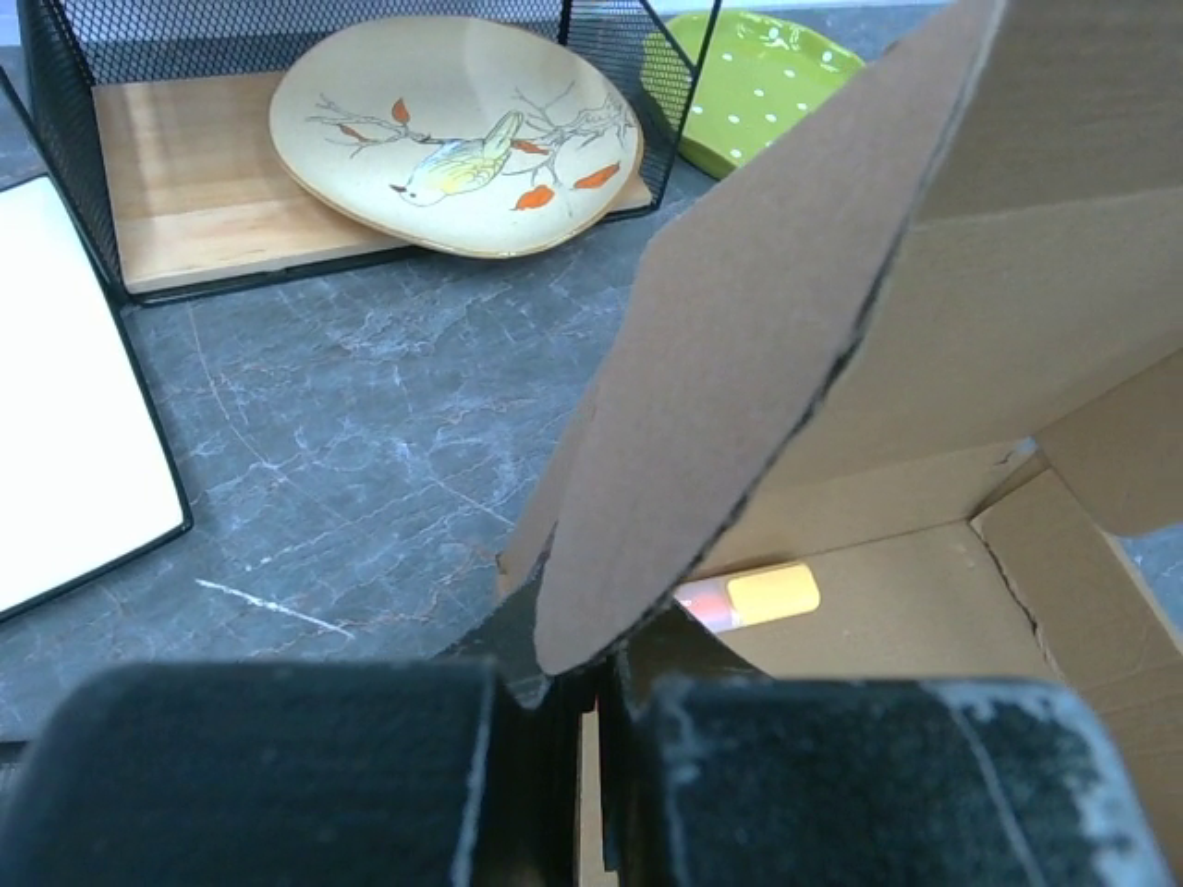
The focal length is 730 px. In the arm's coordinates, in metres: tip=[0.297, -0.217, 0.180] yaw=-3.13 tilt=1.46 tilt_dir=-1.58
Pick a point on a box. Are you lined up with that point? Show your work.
Box: at (753, 416)
Spot straight below the gripper: (593, 536)
Offset right in the picture ≈ 0.000 m
Offset up in the picture ≈ -0.031 m (measured parallel to the ground, though from here the point appears above the landing spot)
Picture right, in the arm's axes = (cos(yaw), sin(yaw)) = (cos(-3.13), sin(-3.13)) = (-1.000, -0.012)
Picture up, in the arm's axes = (-sin(yaw), cos(yaw)) = (0.012, -1.000)
Move = offset right · picture right + offset up · picture up = 0.000 · (-1.000, -0.012) + (-0.031) · (0.012, -1.000) = (0.000, 0.031) m
New position = tip + move = (0.297, -0.217) + (0.000, 0.031) = (0.297, -0.186) m
Length of the move = √(0.000² + 0.031²) = 0.031 m
Lined up (within 0.02 m)? 0.031 ≥ 0.02, so no
